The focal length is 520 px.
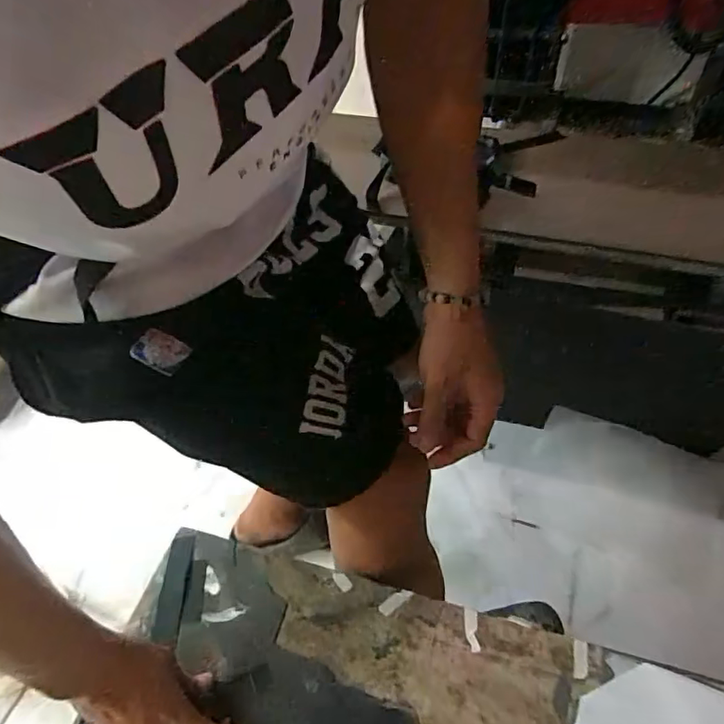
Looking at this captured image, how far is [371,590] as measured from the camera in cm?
54.1

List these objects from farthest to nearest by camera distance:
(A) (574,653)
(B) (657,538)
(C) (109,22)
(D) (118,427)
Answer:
(D) (118,427)
(B) (657,538)
(A) (574,653)
(C) (109,22)

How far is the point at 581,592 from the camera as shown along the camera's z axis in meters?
0.911

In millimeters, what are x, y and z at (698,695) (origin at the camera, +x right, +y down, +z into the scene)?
(301, 299, 468)

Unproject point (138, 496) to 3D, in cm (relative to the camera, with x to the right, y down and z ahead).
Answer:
(-44.2, 26.6, 103.1)

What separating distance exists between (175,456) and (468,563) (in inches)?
24.18

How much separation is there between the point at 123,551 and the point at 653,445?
3.414 ft

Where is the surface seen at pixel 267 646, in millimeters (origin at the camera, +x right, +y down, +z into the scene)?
(-94, 283, 519)

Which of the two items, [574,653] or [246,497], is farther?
[246,497]

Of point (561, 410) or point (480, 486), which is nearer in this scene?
point (480, 486)

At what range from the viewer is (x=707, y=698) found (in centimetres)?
46.4

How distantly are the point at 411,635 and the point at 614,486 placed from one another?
69.4 centimetres

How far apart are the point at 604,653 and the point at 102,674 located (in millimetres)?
433

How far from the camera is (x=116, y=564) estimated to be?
0.966 m

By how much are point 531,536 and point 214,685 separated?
0.655 m

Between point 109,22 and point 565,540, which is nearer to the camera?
point 109,22

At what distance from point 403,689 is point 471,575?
1.386ft

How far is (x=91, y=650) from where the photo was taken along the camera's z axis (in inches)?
15.56

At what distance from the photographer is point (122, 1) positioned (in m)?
0.159

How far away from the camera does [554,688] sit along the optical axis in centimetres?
47.8

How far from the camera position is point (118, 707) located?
0.404 metres

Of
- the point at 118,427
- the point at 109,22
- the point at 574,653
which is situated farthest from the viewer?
the point at 118,427

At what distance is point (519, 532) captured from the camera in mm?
960
